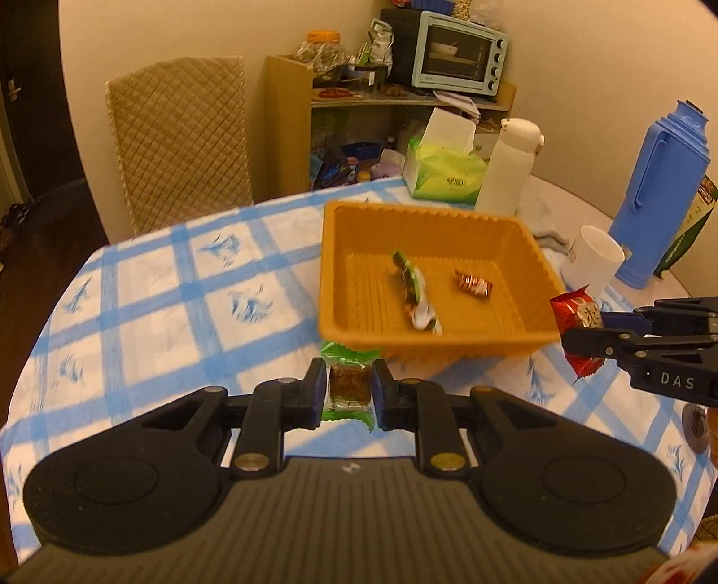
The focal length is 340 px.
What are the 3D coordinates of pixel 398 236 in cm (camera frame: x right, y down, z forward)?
(6.2, -6.2, 42.8)

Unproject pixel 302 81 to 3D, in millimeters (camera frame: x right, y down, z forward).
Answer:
(-131, -553, 789)

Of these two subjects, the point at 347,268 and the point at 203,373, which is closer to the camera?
the point at 203,373

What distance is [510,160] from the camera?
1.413 ft

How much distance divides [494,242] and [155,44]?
116.0cm

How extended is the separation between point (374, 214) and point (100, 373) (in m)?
0.373

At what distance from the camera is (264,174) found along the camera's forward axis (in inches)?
51.85

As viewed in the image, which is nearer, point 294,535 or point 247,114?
point 294,535

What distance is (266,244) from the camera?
0.438 metres

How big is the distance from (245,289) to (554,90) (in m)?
1.283

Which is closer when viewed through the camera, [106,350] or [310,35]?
[106,350]

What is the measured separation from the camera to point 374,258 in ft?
1.432

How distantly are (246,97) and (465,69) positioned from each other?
836 mm

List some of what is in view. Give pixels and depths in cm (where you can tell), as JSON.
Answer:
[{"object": "small brown-red wrapped candy", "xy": [473, 284], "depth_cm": 39.2}, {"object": "blue thermos jug", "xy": [660, 192]}, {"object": "green tissue pack", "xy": [444, 173], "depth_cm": 52.6}, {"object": "white bottle", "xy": [507, 168], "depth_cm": 44.2}, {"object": "green-wrapped snack", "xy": [350, 382], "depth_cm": 13.5}, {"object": "green-and-white snack packet", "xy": [414, 292], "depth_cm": 35.8}]

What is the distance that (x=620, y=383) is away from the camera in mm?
311

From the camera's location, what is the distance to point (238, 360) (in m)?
0.310

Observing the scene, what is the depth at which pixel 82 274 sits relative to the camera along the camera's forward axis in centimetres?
36.5

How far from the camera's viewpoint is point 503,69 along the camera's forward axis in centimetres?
108.9
